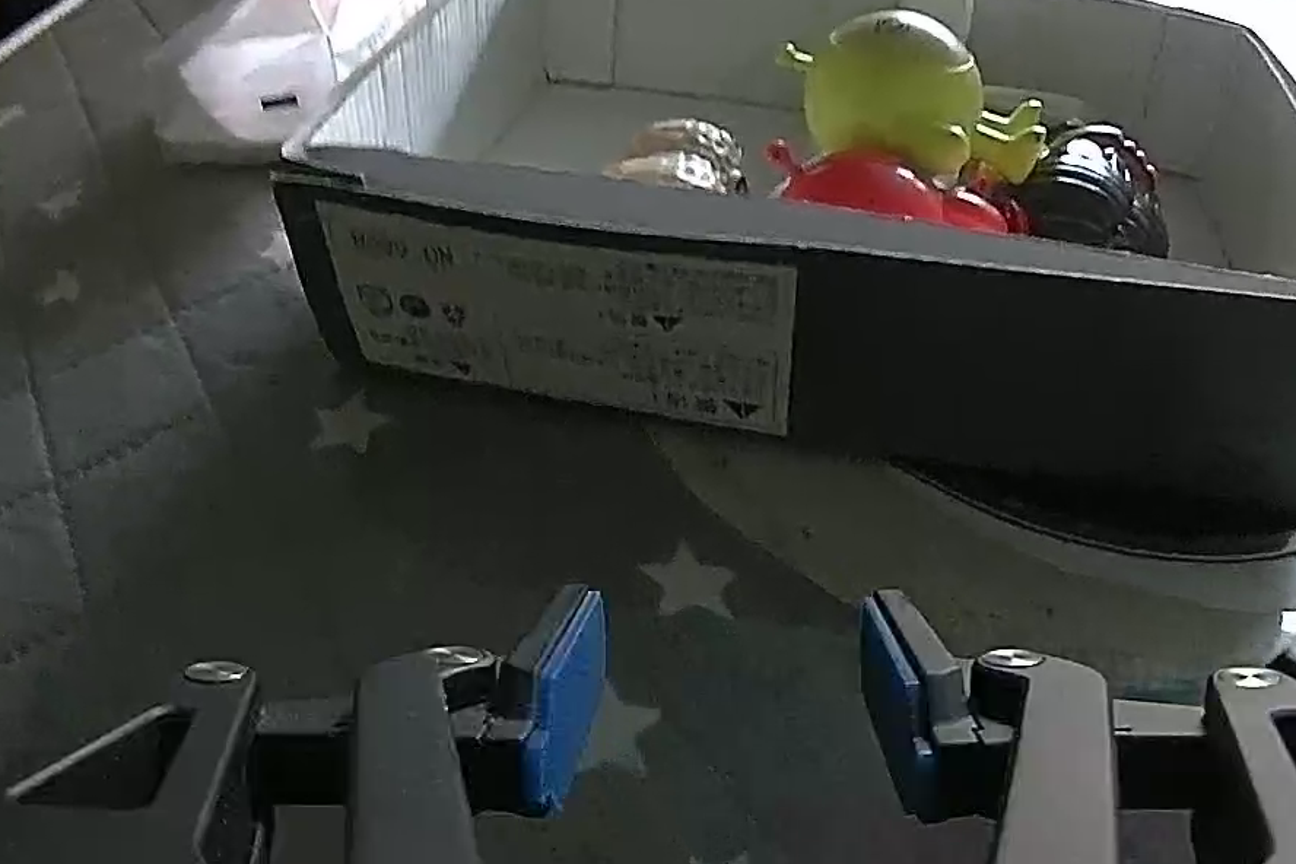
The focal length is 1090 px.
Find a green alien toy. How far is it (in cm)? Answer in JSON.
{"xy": [893, 85], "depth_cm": 27.2}
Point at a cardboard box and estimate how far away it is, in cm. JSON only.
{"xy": [456, 224], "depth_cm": 24.3}
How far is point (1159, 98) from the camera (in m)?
0.39
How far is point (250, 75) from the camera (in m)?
0.37
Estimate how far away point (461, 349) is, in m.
0.28
